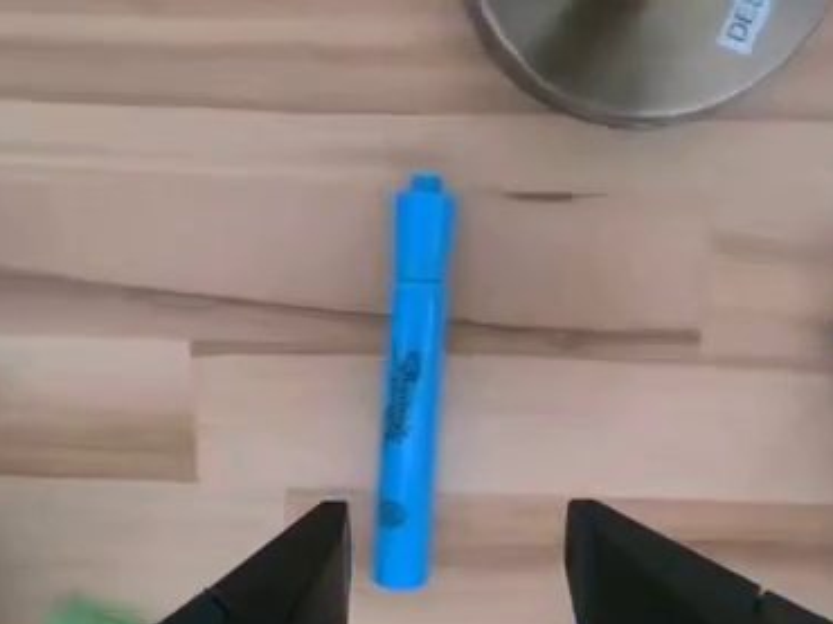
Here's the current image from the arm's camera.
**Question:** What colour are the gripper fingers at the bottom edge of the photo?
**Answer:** Black

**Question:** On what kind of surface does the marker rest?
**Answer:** On a wooden surface

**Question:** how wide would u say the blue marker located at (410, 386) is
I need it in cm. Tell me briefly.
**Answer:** Probably around 1.6 centimeters.

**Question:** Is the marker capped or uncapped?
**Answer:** Capped

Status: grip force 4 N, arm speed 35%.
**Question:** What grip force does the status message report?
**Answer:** 4 N

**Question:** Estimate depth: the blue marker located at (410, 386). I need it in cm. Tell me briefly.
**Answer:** About 20.8 centimeters.

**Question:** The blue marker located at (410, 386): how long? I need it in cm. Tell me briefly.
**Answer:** Probably 12.2 centimeters.

